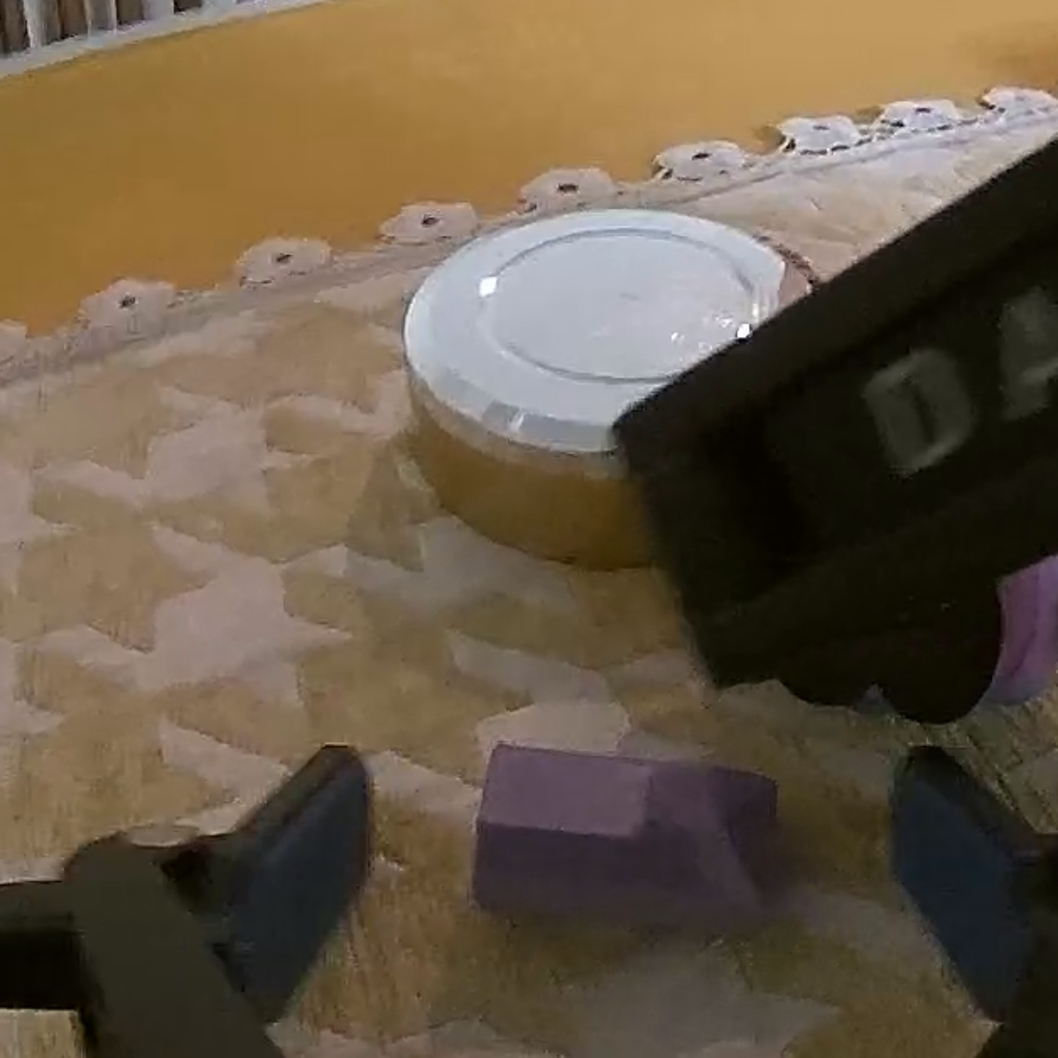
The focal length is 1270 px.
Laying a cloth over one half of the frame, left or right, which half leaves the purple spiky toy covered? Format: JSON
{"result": "right"}
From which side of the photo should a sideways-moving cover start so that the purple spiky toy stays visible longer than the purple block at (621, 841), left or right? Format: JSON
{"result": "left"}
